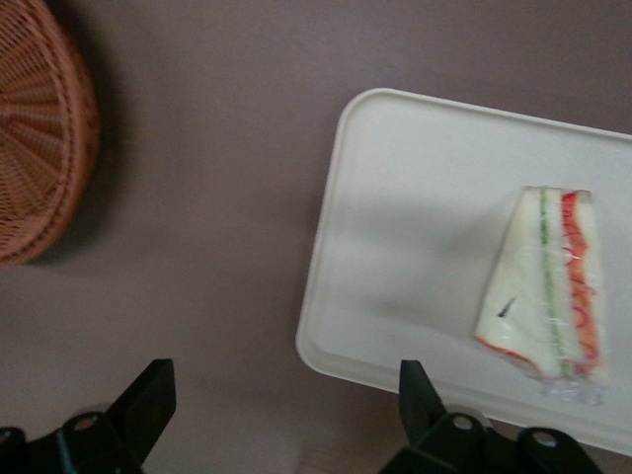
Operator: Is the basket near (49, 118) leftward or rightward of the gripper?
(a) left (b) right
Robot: (a) left
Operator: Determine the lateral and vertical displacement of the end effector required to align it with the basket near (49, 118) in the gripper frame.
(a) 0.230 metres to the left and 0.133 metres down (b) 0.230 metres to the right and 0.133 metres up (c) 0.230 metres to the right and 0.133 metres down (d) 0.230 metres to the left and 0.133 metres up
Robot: (d) 0.230 metres to the left and 0.133 metres up
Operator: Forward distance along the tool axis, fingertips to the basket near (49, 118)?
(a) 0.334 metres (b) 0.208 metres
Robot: (b) 0.208 metres
